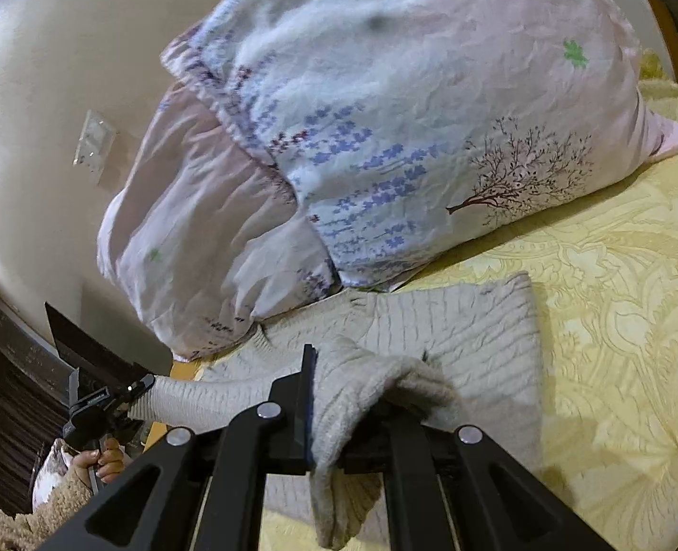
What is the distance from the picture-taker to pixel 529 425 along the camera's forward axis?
0.14 meters

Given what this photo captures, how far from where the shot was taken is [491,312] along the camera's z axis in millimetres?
204

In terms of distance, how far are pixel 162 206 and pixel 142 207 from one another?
0.134 ft

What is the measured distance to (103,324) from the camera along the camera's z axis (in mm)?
846

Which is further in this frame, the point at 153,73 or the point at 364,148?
the point at 153,73

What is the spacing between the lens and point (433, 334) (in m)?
0.23

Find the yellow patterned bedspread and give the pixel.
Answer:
[621, 304]

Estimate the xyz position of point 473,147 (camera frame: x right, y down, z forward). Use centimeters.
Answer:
(10.7, -10.0, 19.9)

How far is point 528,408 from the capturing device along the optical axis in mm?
144

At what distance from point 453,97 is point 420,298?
0.585 feet

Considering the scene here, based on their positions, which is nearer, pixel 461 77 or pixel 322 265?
pixel 461 77

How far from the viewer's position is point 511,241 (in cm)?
24.6

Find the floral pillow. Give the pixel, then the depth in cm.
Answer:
(373, 138), 21.9 cm

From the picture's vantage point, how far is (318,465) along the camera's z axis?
70mm

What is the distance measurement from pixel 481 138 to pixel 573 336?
0.16 m

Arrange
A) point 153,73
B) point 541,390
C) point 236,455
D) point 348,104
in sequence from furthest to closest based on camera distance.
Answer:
point 153,73 → point 348,104 → point 541,390 → point 236,455

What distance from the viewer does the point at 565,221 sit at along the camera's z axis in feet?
0.69

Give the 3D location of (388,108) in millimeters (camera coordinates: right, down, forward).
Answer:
(39, -128, 199)

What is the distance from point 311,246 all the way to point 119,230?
310mm

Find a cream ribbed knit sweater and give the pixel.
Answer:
(468, 333)
